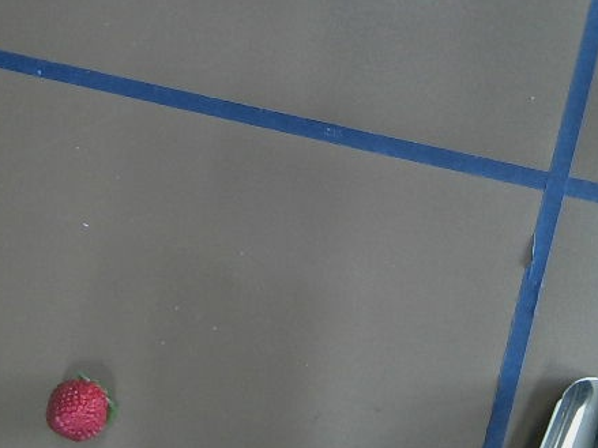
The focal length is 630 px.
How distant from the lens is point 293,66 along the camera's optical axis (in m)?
0.340

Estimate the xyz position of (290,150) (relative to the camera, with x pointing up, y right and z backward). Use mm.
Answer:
(40, -4, -339)

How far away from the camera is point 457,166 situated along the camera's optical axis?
33.4 cm

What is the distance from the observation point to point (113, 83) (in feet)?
1.134

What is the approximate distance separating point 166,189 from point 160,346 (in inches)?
3.36

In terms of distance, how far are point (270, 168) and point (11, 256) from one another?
15.2 centimetres

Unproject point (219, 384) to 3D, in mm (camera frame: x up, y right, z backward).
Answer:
(-87, -43, -337)

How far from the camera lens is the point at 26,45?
34.9 cm

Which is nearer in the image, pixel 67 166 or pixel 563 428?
pixel 563 428

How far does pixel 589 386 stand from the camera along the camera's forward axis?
12.49 inches

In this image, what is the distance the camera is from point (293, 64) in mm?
340

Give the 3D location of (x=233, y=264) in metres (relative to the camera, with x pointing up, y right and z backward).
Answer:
(-0.022, -0.035, -0.339)

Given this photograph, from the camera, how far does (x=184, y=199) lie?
1.120ft

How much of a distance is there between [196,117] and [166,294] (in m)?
0.098

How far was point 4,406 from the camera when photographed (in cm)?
34.4

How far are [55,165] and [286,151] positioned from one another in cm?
12.8

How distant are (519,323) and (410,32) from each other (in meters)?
0.164

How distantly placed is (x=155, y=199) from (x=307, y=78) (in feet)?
0.344

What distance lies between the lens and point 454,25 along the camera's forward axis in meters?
0.336
